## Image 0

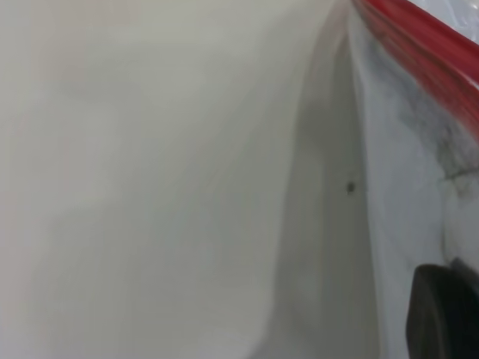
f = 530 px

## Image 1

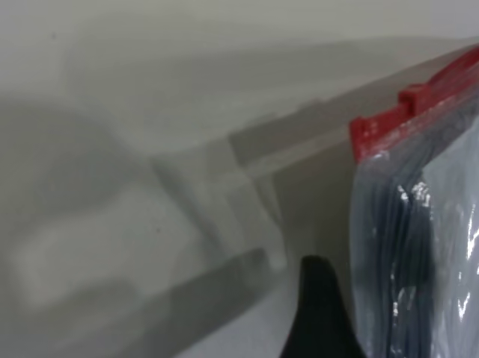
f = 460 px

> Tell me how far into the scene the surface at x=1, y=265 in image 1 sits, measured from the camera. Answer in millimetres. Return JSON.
{"answer_mm": 108}
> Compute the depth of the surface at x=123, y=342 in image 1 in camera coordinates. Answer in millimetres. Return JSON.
{"answer_mm": 126}
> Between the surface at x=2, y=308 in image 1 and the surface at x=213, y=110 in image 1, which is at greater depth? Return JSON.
{"answer": "surface at x=213, y=110 in image 1"}
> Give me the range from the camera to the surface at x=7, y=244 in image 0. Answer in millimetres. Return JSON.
{"answer_mm": 255}
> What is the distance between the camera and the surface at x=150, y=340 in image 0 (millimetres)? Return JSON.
{"answer_mm": 238}
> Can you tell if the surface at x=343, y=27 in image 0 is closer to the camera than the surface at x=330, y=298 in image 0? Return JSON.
{"answer": false}
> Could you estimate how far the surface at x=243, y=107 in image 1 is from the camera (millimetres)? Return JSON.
{"answer_mm": 154}
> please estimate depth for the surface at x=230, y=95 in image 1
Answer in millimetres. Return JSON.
{"answer_mm": 152}
